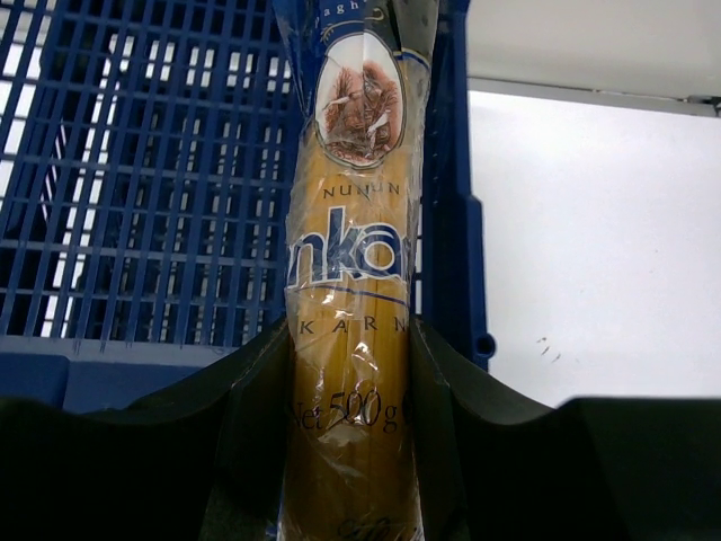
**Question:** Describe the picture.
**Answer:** Two dark gripper fingers are around a clear-wrapped pack of spaghetti, with a blue slatted crate and a white surface behind it.

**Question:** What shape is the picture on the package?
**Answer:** The picture on the package is oval.

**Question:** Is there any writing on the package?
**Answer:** Yes, there is.

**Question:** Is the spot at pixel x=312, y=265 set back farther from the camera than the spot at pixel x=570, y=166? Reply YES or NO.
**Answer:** NO.

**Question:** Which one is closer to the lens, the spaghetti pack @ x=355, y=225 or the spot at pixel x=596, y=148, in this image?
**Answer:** It's the spaghetti pack @ x=355, y=225.

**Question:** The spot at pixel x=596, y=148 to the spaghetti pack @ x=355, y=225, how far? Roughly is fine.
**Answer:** ~513 mm

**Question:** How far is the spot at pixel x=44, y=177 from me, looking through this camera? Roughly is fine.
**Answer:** The spot at pixel x=44, y=177 sits about 205 mm away.

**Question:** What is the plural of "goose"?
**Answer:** Geese.

